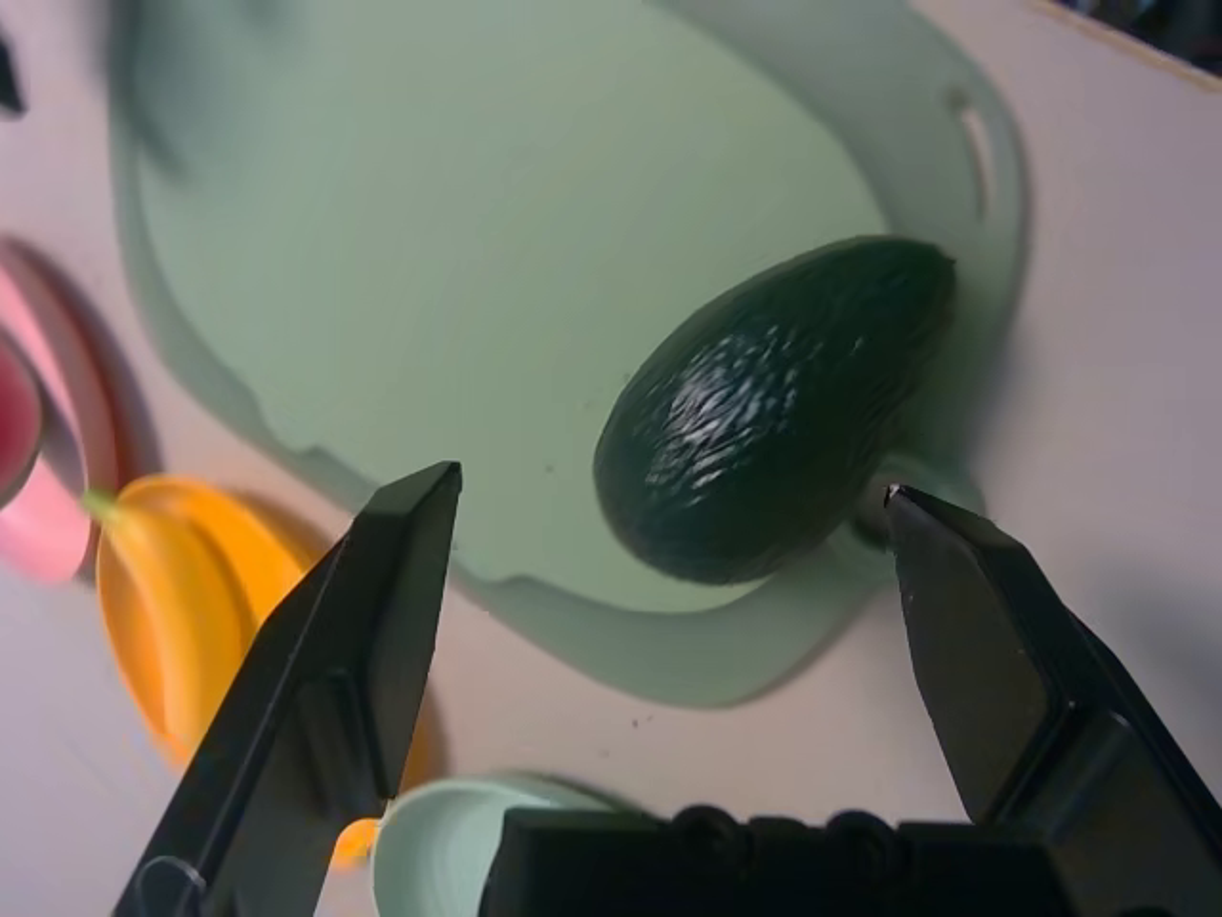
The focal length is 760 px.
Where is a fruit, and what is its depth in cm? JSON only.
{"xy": [745, 440], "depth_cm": 14.4}
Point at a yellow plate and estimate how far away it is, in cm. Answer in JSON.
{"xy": [264, 558], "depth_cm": 33.1}
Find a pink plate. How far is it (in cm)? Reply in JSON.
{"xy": [48, 535], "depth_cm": 41.7}
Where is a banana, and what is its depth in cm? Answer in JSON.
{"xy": [176, 572], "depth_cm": 33.0}
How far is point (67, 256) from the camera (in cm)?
35.7
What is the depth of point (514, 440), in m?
0.247
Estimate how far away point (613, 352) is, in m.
0.219
